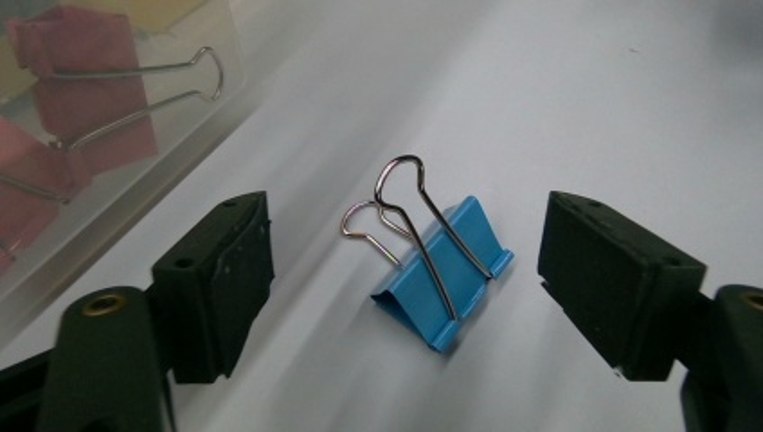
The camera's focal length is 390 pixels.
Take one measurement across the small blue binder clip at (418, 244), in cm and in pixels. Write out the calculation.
Actual size ≈ 5.3 cm
Edges: (366, 202), (482, 296)
Size in pixels = √((482 − 366)² + (296 − 202)²) = 149 px
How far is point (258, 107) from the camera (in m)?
0.17
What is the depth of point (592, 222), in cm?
8.1
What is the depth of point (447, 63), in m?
0.19
